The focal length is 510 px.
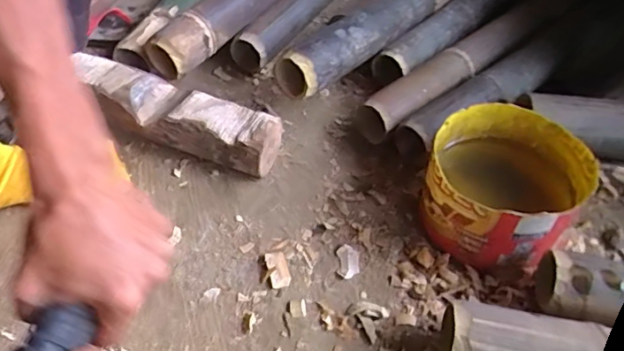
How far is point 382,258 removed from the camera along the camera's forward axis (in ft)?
1.684

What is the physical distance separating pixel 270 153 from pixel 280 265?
13.3cm

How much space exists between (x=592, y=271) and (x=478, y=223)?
0.328ft

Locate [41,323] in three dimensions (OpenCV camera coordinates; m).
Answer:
(-0.152, 0.083, 0.286)

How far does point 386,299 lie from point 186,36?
377 mm

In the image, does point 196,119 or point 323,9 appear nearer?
point 196,119

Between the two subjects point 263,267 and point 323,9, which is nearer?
point 263,267

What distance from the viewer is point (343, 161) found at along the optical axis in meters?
0.600

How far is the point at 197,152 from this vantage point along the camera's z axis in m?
0.572

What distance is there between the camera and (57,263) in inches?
11.02

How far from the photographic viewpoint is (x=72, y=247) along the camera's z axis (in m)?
0.281

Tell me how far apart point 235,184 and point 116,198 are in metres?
0.273

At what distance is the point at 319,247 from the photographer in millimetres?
517

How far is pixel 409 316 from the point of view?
18.63 inches

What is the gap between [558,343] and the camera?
38.9cm

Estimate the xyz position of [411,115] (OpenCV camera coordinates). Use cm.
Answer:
(11.1, -6.7, 56.8)

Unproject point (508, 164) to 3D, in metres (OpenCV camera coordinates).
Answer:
(0.211, -0.011, 0.543)

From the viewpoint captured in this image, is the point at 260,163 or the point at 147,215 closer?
the point at 147,215

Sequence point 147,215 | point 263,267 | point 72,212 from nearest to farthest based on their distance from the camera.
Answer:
1. point 72,212
2. point 147,215
3. point 263,267

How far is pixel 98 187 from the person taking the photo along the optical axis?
0.966 ft

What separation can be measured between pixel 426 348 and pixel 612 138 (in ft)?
1.042

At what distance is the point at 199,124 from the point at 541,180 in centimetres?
36.6

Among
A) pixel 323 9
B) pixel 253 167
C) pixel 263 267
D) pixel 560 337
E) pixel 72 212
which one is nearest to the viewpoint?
pixel 72 212
